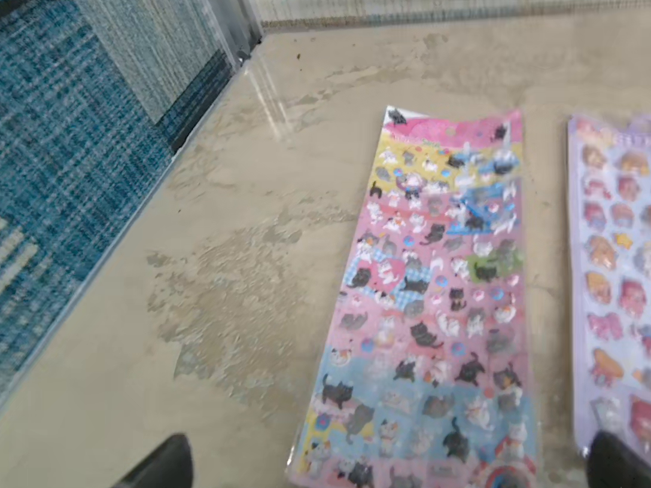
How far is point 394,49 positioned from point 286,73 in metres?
0.100

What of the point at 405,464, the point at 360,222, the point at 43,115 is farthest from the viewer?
the point at 43,115

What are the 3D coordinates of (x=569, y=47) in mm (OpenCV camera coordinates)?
(197, -149, 287)

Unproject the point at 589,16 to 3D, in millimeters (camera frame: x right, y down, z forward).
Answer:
(228, -185, 305)

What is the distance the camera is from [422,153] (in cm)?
25.5

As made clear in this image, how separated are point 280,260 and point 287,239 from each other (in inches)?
0.56

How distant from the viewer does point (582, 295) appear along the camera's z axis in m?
0.173

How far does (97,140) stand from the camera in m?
0.348

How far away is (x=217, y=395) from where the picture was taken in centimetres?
20.6

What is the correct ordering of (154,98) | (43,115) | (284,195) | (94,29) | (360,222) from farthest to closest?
(154,98) → (94,29) → (43,115) → (284,195) → (360,222)

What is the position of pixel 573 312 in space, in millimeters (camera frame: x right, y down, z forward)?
(114, 30, 169)

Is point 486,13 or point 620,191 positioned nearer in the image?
point 620,191

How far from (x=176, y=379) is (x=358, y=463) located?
4.03 inches

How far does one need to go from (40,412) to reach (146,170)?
21.7 cm

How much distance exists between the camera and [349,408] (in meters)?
0.178

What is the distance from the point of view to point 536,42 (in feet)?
0.994

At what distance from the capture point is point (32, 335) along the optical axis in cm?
32.2

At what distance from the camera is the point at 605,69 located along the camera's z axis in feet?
0.858

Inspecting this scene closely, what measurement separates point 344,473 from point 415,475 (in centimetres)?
2.8

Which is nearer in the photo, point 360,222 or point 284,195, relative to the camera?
point 360,222

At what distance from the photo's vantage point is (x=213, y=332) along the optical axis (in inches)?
8.96

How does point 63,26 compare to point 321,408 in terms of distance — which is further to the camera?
point 63,26

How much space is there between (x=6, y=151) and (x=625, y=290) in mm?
372
